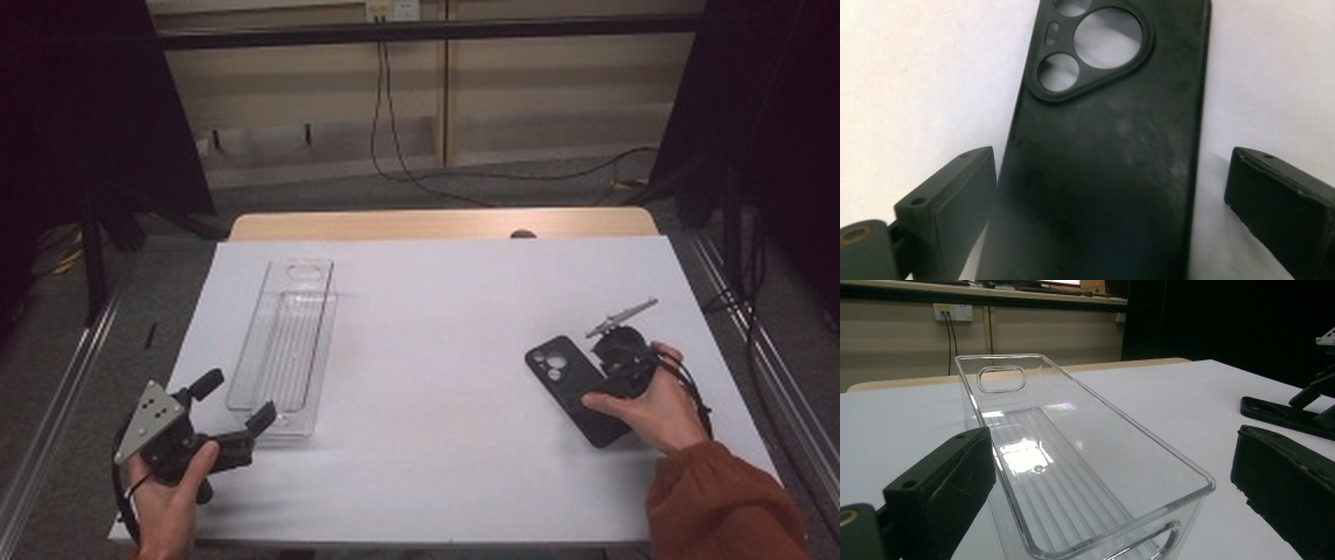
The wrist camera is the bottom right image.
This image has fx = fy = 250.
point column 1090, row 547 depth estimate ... 93 millimeters.
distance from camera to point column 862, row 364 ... 1136 millimeters.
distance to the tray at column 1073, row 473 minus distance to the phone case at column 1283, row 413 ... -158 millimeters.
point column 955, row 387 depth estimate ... 370 millimeters.
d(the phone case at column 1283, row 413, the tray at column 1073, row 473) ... 365 millimeters.
